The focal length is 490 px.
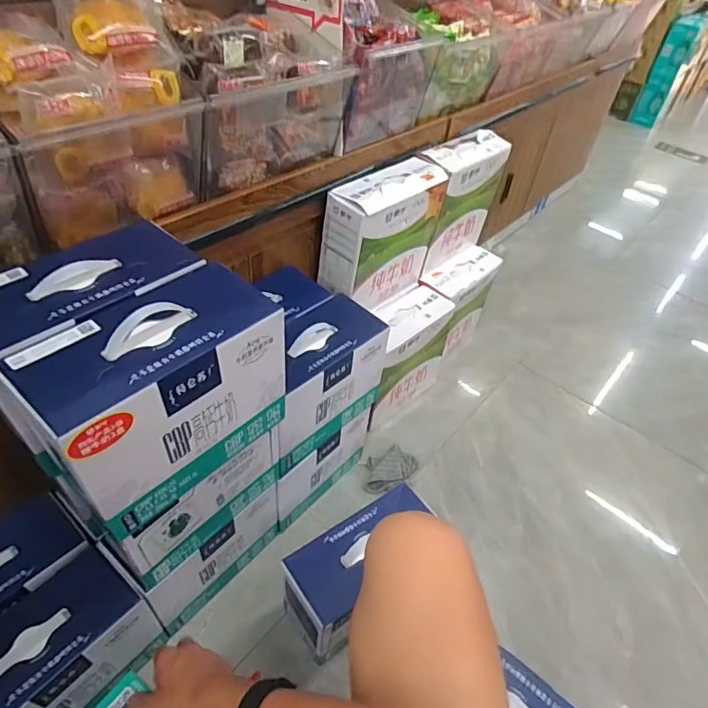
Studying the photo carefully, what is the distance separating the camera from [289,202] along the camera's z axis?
2.939 ft

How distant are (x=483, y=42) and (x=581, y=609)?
3.885ft

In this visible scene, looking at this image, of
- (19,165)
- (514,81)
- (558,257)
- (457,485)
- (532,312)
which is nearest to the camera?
(19,165)

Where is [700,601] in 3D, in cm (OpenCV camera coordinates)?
(71.2, 50.8, 97.8)

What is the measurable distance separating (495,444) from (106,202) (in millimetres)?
964

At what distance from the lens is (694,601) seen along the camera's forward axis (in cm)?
97.7

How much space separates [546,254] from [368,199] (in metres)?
1.311

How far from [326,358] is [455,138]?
67.2 cm

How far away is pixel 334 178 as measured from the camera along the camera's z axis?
950 millimetres

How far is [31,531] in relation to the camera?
803 millimetres

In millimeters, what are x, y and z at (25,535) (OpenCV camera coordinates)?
(-530, 294, 798)

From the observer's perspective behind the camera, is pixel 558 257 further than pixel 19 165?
Yes

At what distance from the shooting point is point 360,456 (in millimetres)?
1146

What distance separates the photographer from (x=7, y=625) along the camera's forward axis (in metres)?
0.706

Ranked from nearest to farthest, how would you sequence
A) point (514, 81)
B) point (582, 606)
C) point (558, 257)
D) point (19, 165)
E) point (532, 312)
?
point (19, 165), point (582, 606), point (514, 81), point (532, 312), point (558, 257)

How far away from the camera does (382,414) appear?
121.0 cm

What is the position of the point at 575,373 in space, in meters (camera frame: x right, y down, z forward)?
(0.682, 0.062, 1.500)

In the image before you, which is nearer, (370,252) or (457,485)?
(370,252)

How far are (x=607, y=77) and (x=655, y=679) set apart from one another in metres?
1.860

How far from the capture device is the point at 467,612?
46.7cm

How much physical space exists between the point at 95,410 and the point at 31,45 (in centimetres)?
39.6

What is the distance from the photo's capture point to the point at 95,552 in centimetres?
78.7

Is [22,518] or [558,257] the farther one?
[558,257]
